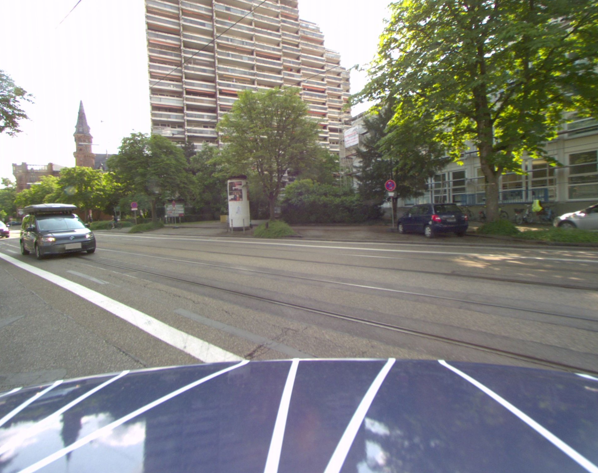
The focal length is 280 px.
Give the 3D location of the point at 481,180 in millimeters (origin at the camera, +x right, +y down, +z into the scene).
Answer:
(13782, -4230, 21291)

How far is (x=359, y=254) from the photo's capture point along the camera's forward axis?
1120cm

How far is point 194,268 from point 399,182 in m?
12.9

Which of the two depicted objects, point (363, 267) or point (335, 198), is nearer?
point (363, 267)

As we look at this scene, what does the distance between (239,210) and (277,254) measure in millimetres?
11695

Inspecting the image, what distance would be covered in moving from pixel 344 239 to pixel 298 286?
10.4 metres

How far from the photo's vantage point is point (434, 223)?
1142 centimetres

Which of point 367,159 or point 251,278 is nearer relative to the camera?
point 251,278

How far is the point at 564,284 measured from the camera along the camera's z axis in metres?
5.59

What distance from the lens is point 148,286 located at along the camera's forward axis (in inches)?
258

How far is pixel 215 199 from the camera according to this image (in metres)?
43.8

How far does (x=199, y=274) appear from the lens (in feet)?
24.7

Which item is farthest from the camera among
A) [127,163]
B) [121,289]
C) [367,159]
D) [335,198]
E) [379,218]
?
[127,163]

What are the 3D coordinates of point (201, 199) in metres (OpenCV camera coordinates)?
(-14.44, -5.57, 41.66)

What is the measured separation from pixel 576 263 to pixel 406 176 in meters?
9.99

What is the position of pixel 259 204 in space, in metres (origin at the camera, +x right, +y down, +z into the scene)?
(-3.72, -3.11, 26.50)

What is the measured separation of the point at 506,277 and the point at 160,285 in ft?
25.4

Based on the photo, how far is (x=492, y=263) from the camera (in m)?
7.95

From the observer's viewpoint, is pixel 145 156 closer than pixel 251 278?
No

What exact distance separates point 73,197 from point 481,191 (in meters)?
56.0

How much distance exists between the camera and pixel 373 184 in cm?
1848

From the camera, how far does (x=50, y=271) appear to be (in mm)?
9201

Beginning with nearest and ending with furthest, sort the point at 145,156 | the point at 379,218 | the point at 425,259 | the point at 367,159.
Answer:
the point at 425,259 < the point at 367,159 < the point at 379,218 < the point at 145,156
